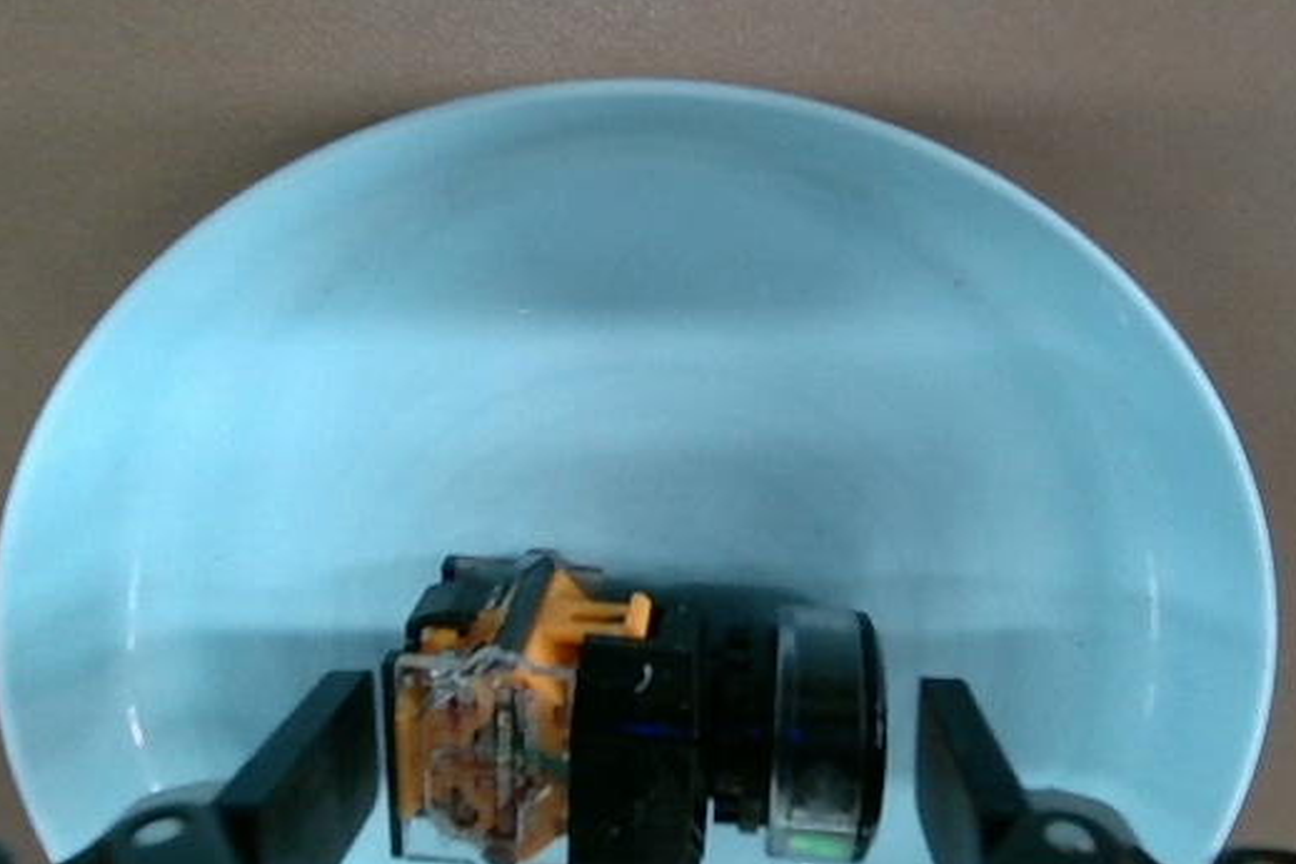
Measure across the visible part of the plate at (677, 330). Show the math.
True size ~ 16.9 cm
Opposite edges: (6, 515), (1259, 515)
Size in pixels = 1259 - 6 = 1253 px
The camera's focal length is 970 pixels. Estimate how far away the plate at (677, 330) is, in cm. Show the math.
Distance = focal length * true size / size in pixels = 970 * 16.9 / 1253 = 13.1 cm
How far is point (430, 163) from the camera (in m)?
0.121
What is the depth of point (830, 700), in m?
0.133
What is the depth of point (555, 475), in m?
0.146
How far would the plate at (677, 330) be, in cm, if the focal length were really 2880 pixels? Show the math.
Distance = focal length * true size / size in pixels = 2880 * 16.9 / 1253 = 38.8 cm
